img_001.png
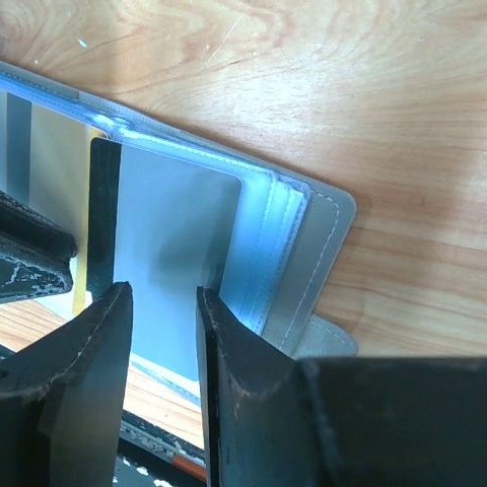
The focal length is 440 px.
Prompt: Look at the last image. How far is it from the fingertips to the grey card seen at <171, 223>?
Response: 1.0 in

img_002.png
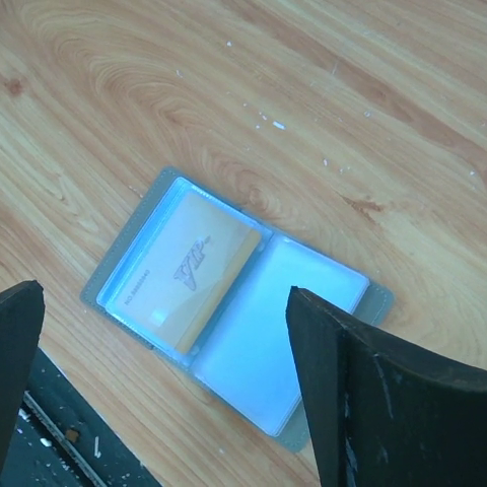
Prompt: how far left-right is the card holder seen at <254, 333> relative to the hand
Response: Right: 1.8 in

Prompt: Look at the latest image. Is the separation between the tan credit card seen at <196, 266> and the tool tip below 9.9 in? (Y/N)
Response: Y

